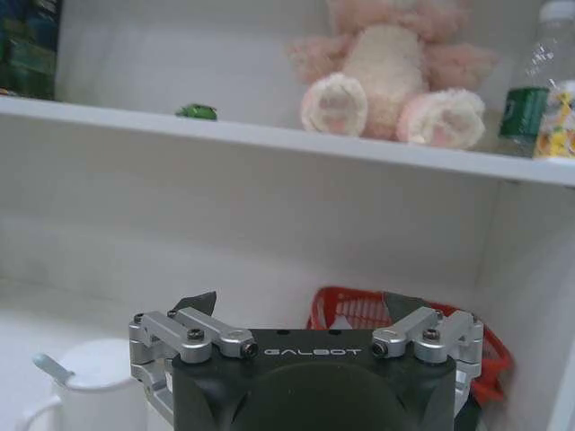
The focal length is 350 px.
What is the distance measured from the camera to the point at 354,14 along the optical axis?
1.448ft

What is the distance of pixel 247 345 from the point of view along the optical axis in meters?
0.119

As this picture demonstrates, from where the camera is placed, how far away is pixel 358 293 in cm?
59.1

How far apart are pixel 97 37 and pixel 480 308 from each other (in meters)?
0.784

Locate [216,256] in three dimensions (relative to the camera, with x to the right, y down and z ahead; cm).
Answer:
(-11.9, 6.9, 63.8)

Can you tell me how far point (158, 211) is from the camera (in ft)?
2.110

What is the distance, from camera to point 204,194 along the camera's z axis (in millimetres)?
624

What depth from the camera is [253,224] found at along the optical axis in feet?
2.027

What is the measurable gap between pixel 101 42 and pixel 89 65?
4.5cm

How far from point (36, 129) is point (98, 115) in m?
0.389

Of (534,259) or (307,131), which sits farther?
(534,259)

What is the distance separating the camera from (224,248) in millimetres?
633

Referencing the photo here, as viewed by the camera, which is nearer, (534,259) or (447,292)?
(534,259)

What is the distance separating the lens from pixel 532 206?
444 millimetres

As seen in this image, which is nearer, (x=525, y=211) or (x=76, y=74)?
(x=525, y=211)

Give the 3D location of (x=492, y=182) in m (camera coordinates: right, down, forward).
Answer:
(0.328, -0.056, 0.545)

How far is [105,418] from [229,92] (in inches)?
19.02

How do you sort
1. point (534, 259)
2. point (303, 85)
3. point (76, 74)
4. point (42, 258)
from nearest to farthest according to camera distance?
point (534, 259) → point (303, 85) → point (76, 74) → point (42, 258)

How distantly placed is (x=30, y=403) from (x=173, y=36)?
1.857 ft

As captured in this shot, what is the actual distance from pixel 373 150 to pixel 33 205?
2.207 feet

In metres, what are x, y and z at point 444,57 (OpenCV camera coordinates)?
(0.199, -0.198, 0.431)

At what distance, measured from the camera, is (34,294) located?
2.209 feet

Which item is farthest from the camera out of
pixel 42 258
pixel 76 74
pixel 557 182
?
pixel 42 258
